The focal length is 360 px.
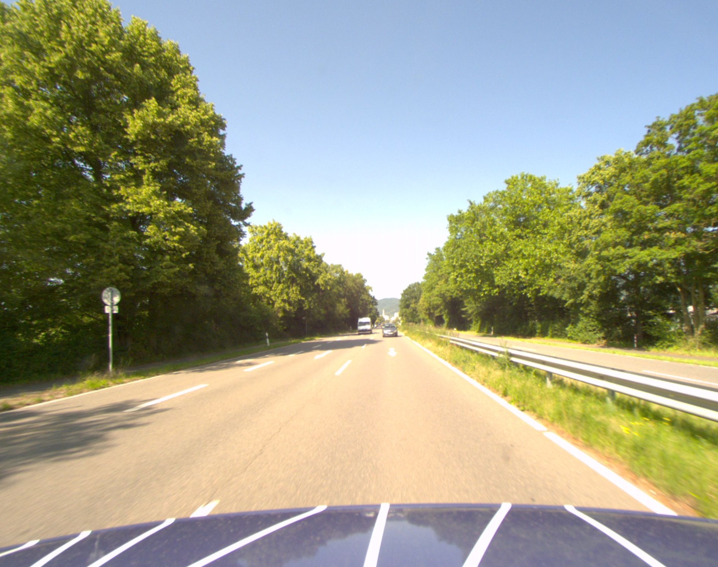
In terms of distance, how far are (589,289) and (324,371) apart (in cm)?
2391

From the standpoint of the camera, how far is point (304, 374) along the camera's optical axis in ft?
39.9

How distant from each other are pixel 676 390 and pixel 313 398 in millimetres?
9190

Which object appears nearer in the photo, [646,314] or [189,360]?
[189,360]

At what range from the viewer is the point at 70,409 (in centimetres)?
860

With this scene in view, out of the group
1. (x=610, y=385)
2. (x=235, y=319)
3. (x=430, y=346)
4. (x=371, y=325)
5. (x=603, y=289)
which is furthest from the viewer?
(x=371, y=325)

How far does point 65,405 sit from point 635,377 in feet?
52.2

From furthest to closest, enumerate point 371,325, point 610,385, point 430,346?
1. point 371,325
2. point 430,346
3. point 610,385

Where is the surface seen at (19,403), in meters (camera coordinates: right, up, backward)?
(-8.73, -3.15, -9.69)

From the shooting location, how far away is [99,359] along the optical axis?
54.8 ft

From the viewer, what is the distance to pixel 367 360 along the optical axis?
15557 millimetres

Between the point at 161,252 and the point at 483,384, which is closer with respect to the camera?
the point at 483,384

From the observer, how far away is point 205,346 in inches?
1024

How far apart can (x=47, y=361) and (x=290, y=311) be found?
32626 mm

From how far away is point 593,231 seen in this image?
25.9 m

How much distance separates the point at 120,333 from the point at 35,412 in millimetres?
10176

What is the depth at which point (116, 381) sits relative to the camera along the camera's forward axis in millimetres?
12167

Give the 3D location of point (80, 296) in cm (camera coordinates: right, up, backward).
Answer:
(-1095, -64, -1517)

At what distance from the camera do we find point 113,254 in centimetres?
1519

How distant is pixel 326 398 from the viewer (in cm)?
796

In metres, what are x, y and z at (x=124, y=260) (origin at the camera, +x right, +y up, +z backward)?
(-9.40, 0.83, -15.57)

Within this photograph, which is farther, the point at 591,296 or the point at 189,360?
the point at 591,296

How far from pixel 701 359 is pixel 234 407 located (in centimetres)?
2166
